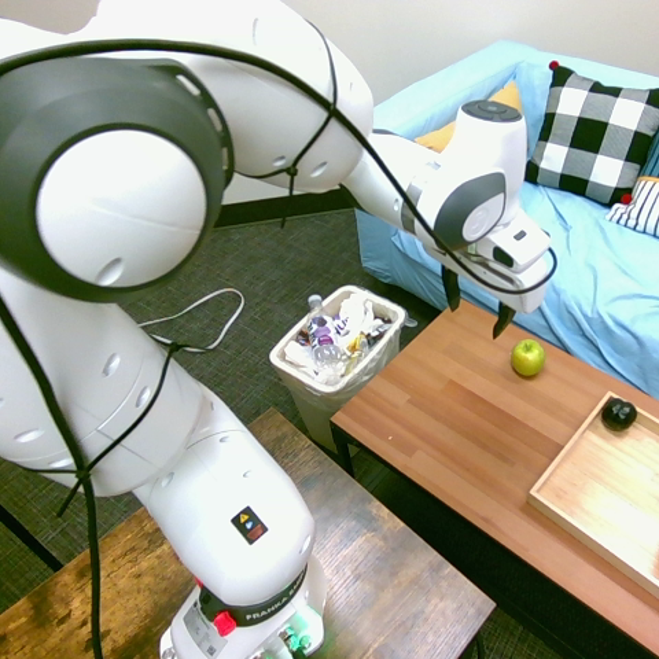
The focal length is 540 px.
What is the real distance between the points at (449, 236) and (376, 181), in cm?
10.8
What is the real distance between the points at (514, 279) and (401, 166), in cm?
22.2
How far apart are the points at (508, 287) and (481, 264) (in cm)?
5.2
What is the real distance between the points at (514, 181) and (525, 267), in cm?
11.1
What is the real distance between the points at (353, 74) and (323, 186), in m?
0.086
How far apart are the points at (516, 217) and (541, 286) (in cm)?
9.8
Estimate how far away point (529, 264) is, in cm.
69.9
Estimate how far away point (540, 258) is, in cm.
70.8
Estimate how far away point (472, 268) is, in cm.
77.4
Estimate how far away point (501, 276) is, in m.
0.736
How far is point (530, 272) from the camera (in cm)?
69.8
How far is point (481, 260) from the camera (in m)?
0.754
